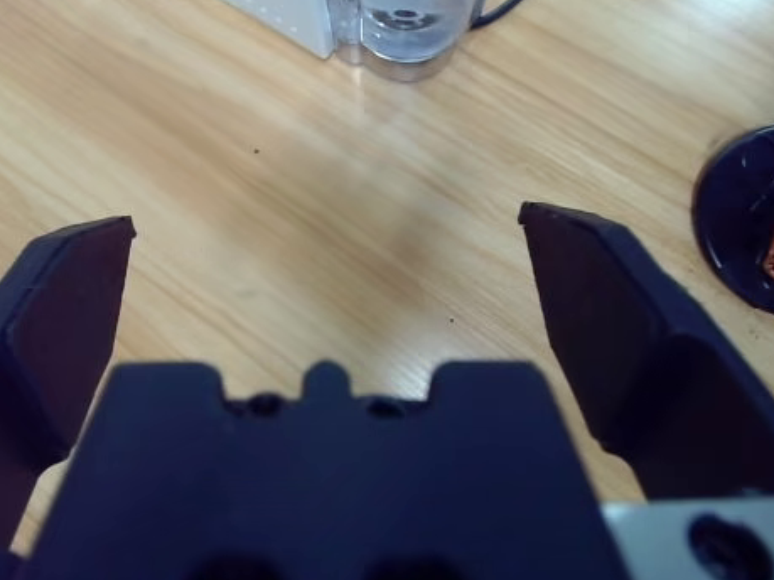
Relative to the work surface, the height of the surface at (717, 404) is 229 mm.
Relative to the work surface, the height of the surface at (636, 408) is 215 mm.
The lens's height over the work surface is 303 mm.
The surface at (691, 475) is 223 mm above the work surface.
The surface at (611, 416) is 212 mm above the work surface.
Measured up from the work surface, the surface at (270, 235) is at 0 mm.
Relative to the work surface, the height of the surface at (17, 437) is 226 mm.
